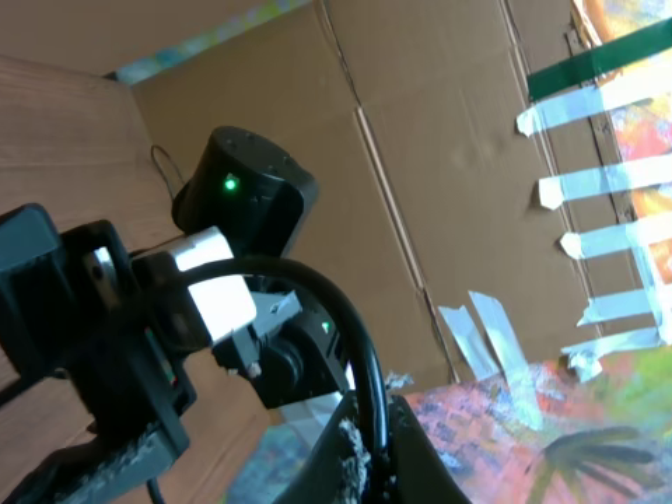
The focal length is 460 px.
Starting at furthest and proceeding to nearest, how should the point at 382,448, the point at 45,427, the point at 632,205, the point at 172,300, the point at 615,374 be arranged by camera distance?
the point at 615,374
the point at 632,205
the point at 45,427
the point at 172,300
the point at 382,448

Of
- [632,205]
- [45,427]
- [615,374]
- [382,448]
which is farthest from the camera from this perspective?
[615,374]

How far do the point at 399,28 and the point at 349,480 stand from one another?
894mm

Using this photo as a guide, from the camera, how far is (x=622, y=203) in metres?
0.791

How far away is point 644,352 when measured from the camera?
2.748 ft

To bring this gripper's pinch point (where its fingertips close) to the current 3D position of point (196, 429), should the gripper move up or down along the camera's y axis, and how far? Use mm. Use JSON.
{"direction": "down", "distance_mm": 287}

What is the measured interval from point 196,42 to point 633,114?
83.9 centimetres

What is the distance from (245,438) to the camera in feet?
3.179

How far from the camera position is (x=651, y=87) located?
0.741m

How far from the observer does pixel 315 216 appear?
0.946 meters

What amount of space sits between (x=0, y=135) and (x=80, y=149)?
0.435ft

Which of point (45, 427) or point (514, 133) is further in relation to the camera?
point (514, 133)

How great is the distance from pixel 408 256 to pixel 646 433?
24.09 inches

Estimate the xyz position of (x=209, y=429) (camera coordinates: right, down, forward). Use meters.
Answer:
(-0.236, 0.333, 0.879)

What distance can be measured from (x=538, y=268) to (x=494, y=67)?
0.385 m

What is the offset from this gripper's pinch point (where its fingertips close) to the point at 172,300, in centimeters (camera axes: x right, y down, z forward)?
(-7.6, -1.4, 10.1)

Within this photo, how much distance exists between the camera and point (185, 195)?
27.9 cm

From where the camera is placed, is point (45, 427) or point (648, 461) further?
point (648, 461)

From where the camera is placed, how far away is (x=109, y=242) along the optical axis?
0.223m

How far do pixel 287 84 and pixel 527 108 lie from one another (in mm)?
459

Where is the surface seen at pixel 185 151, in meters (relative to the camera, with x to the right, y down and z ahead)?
(-0.313, -0.211, 0.990)

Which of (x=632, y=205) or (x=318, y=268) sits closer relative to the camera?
(x=632, y=205)

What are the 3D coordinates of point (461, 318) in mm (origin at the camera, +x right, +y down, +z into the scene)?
(258, 136, 914)

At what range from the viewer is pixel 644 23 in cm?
72.5

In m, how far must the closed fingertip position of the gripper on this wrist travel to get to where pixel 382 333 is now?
0.885

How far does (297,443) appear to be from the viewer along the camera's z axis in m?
1.093

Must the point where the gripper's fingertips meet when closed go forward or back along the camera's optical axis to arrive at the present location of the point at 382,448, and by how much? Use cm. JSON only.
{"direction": "back", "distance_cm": 1.8}
